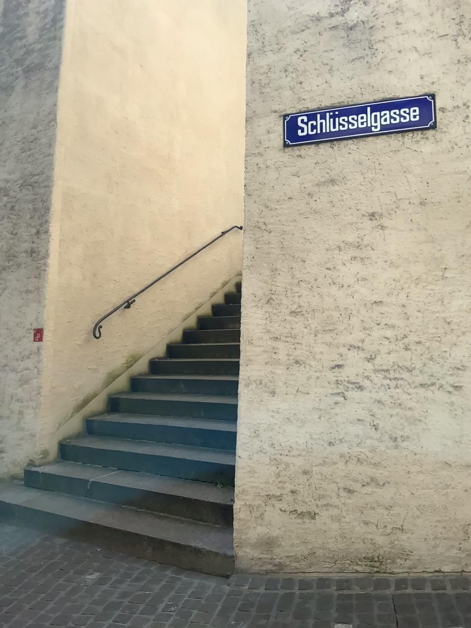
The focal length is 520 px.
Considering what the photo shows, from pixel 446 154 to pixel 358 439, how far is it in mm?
1709

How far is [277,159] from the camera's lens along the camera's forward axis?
3.30 meters

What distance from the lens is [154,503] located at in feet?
12.8

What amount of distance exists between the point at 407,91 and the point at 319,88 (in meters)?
0.53

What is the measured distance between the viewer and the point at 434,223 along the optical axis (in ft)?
9.82

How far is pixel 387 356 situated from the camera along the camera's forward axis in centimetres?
299

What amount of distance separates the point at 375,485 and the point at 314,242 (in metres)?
1.45

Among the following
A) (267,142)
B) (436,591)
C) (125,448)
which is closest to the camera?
(436,591)

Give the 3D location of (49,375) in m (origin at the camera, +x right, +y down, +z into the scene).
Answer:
(-1.76, 0.59, 4.91)

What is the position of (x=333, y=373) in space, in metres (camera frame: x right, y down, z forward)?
(0.57, 0.35, 3.06)

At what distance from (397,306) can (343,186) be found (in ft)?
2.60

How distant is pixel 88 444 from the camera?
4.81 m

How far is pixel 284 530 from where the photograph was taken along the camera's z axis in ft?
10.0

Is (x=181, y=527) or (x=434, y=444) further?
(x=181, y=527)

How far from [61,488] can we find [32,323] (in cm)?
151

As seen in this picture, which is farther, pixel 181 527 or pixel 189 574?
pixel 181 527

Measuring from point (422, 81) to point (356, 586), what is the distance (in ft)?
9.46

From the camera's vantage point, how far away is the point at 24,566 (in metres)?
3.40

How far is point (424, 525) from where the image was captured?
284 cm

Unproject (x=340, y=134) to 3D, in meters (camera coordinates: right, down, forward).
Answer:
(0.64, -1.08, 3.19)

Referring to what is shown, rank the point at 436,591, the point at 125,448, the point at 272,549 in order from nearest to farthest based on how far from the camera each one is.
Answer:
the point at 436,591 < the point at 272,549 < the point at 125,448

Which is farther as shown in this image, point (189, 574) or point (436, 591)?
point (189, 574)

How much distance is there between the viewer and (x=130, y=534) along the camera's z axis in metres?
3.70
